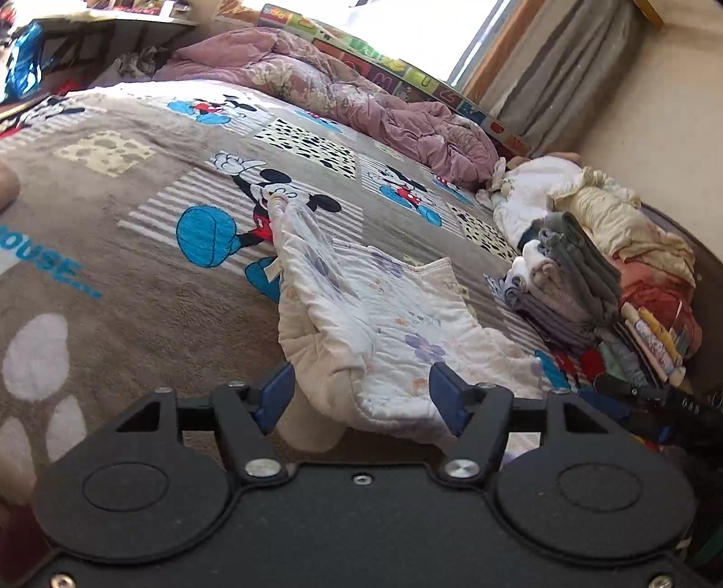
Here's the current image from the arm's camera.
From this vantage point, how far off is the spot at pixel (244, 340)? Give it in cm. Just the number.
26.1

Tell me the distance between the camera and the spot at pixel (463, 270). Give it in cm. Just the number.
55.0

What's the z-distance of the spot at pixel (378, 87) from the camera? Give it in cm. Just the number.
133.0

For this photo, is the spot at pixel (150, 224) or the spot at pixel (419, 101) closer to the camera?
spot at pixel (150, 224)

